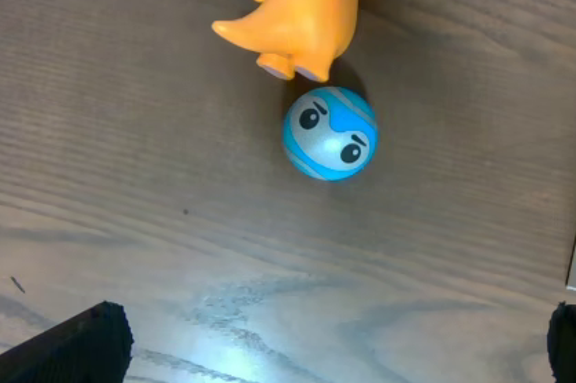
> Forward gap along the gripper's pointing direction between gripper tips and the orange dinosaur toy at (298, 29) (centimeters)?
20 cm
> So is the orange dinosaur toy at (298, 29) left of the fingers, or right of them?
left
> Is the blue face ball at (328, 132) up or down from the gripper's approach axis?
down
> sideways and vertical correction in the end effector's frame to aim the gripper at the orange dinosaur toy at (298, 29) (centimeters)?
left by 2 cm / up by 3 cm
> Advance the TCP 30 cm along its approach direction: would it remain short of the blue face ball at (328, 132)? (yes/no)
no
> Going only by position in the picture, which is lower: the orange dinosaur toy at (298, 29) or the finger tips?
the finger tips
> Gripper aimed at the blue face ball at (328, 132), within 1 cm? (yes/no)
no
